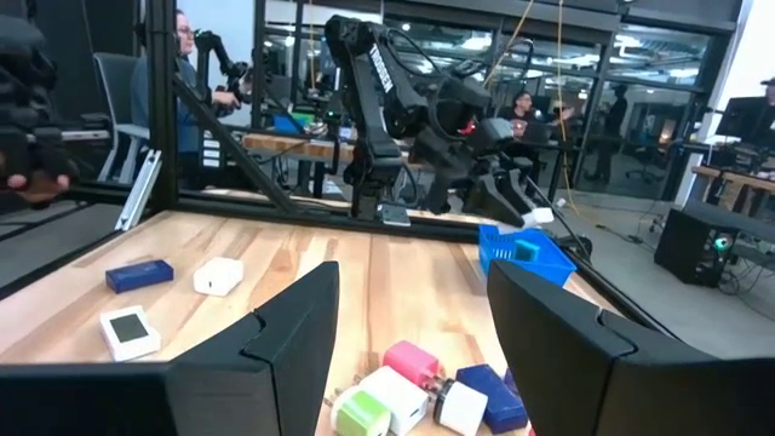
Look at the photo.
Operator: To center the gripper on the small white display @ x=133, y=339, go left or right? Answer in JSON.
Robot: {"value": "left"}
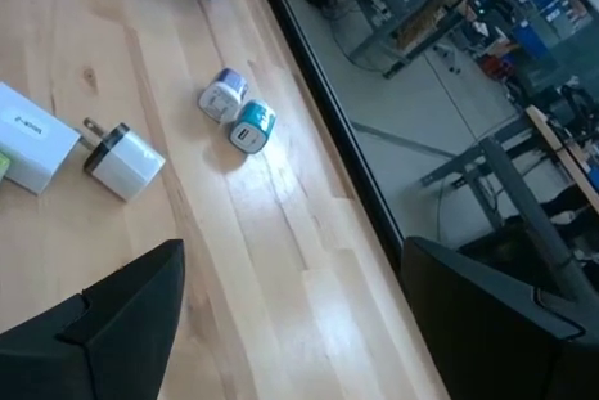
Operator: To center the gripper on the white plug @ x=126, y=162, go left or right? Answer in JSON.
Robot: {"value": "left"}
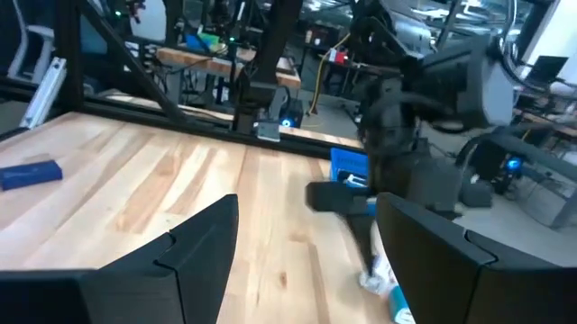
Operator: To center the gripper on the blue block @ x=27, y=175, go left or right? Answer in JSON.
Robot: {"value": "left"}
